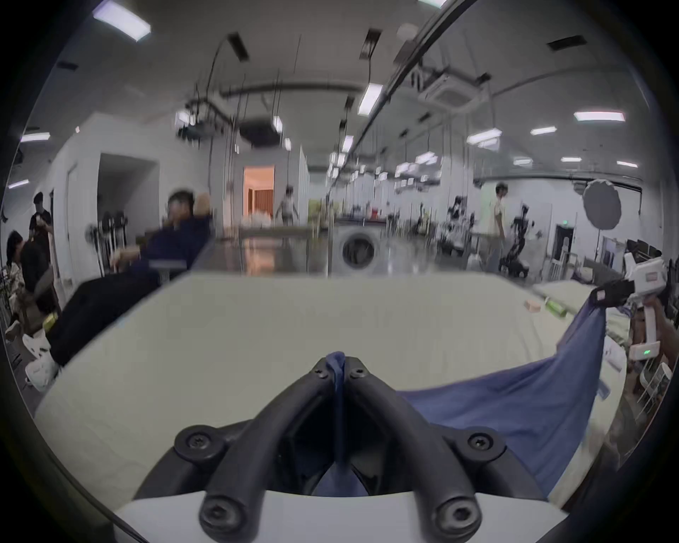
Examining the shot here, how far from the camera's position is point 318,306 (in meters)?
0.713

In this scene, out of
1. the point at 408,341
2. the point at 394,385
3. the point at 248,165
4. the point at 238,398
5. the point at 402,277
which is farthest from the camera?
the point at 248,165

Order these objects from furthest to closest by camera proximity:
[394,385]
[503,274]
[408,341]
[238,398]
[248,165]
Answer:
[248,165]
[503,274]
[408,341]
[394,385]
[238,398]

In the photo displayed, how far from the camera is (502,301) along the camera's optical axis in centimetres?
76.4

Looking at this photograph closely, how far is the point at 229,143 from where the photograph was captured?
5.026 meters

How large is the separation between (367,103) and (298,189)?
375.4 centimetres

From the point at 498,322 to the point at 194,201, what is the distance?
1920mm

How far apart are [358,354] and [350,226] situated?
174.1 centimetres

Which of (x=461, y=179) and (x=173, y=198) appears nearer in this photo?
(x=173, y=198)

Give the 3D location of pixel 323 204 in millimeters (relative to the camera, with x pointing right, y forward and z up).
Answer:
(-654, 7561, 2631)

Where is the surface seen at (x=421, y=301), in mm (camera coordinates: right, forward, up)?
(336, 777, -120)

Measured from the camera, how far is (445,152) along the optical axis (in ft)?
19.531

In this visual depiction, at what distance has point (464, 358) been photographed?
1.423 feet

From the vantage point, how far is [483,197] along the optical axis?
4681 millimetres

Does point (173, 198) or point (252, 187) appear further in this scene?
point (252, 187)

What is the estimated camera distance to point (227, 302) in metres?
0.676

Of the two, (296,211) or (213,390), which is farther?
(296,211)

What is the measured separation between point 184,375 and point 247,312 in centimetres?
32.3

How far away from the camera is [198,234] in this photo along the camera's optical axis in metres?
1.178

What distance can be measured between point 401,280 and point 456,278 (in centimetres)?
38.1

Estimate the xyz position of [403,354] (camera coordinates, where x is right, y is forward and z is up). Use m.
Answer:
(0.162, 0.471, -0.211)

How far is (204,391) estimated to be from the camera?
299 millimetres

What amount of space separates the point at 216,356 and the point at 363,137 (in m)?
7.627
